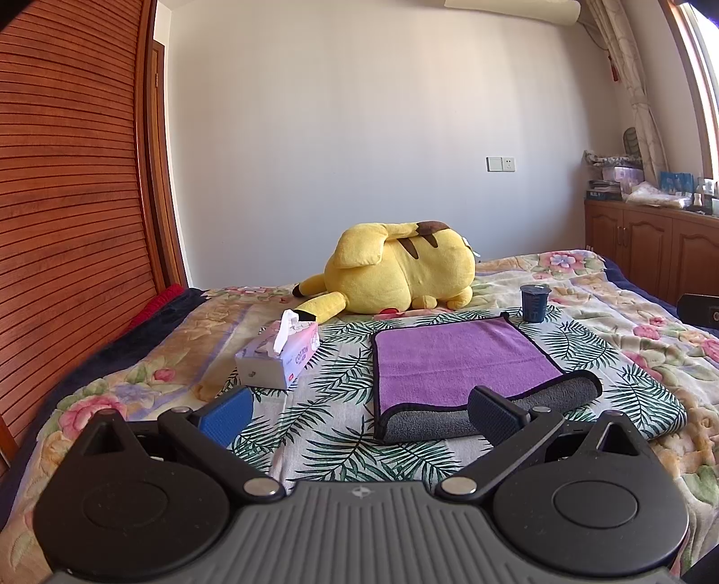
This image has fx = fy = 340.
Looking at this photo's reflection in a mirror, which side of the picture is the dark blue cup on, right or left? Answer: left
Moving the center of a region of interest from the yellow plush toy over to the dark blue cup, is the horizontal move to the right or left? Answer: right
